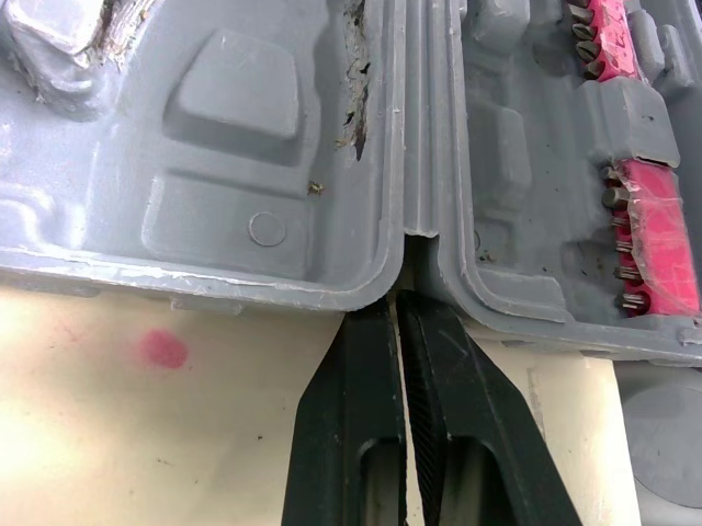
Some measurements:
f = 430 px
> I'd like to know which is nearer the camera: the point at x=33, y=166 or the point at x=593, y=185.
point at x=33, y=166
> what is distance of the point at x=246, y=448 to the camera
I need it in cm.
9.4
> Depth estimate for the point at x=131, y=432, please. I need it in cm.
8.7
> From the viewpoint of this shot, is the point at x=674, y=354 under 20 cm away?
Yes
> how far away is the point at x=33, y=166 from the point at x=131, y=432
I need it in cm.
5.6
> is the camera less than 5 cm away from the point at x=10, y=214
No
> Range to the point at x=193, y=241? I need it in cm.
8.8
